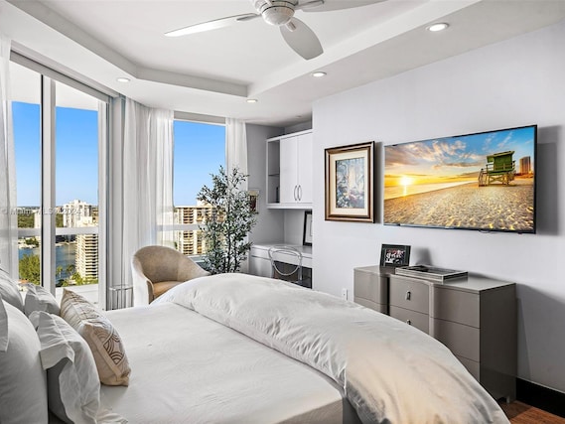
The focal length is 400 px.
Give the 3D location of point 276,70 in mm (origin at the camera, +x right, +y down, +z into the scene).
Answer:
(-61, -1406, 3971)

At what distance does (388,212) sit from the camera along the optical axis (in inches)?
146

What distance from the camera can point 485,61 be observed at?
303cm

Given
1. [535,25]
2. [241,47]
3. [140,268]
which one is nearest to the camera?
[535,25]

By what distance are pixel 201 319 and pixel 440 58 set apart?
2727mm

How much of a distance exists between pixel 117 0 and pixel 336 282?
3226mm

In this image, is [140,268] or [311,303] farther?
[140,268]

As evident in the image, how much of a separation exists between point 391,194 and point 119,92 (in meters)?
3.09

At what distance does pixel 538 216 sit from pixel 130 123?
4.08m

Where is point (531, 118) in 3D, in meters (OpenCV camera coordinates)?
(1.71, -0.64, 2.78)

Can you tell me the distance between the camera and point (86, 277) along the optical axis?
4.28m

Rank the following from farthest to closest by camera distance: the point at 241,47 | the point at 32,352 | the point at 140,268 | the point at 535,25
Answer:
the point at 140,268, the point at 241,47, the point at 535,25, the point at 32,352

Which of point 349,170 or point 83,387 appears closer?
point 83,387

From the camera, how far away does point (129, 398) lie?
1.42 metres

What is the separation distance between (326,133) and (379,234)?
132 centimetres

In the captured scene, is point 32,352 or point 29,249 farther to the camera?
point 29,249

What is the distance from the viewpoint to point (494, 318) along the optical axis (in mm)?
2720

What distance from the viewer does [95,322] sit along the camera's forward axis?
161 cm

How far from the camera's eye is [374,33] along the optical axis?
9.82 ft

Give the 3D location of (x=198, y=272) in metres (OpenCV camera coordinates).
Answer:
(-0.92, 0.66, 4.30)

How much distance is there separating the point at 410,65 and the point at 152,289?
308cm

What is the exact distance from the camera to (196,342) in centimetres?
197

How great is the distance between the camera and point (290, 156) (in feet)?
17.7
